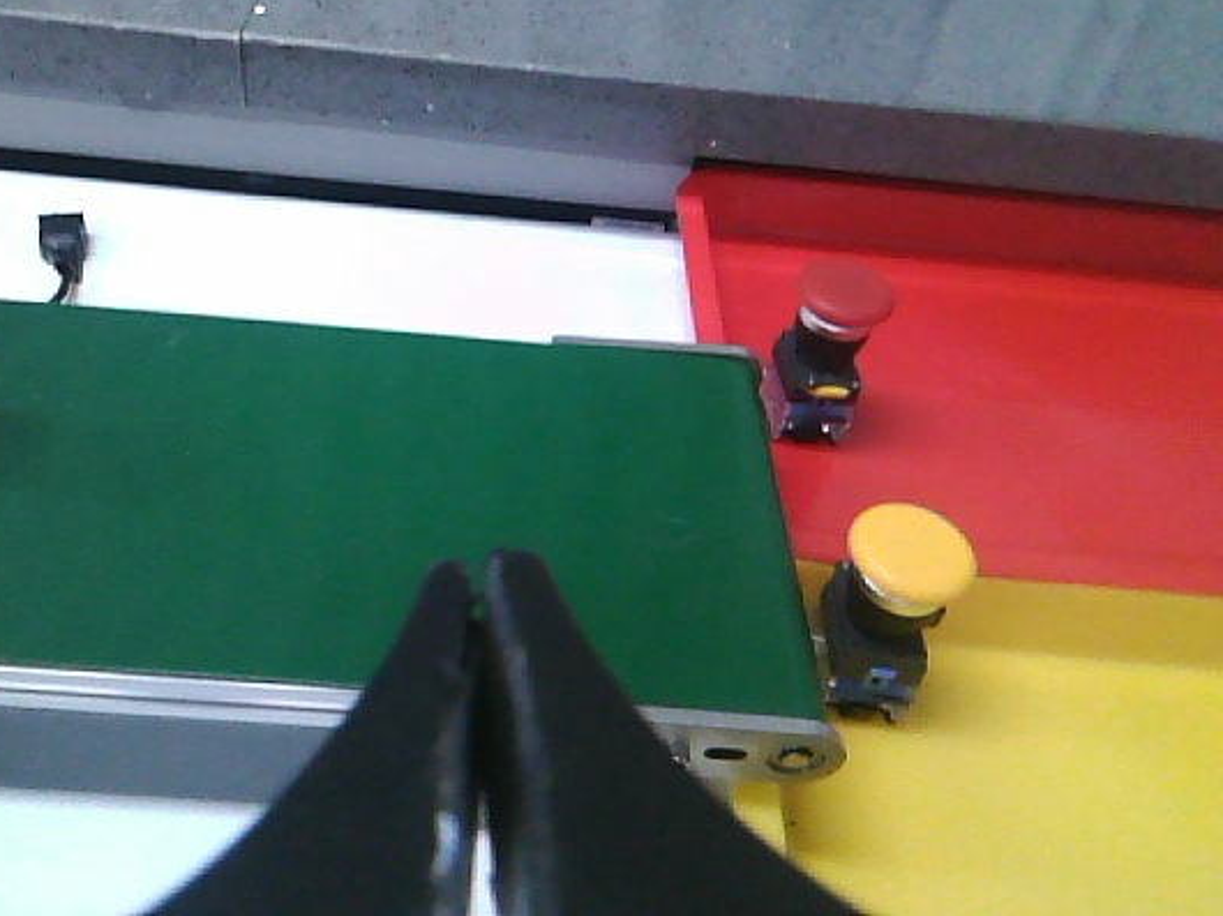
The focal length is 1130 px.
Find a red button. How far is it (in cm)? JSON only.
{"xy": [845, 291], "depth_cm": 44.7}
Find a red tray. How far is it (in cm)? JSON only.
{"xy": [1041, 407], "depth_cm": 51.5}
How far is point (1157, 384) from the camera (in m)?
0.531
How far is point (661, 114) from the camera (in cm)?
53.9
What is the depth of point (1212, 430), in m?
0.510
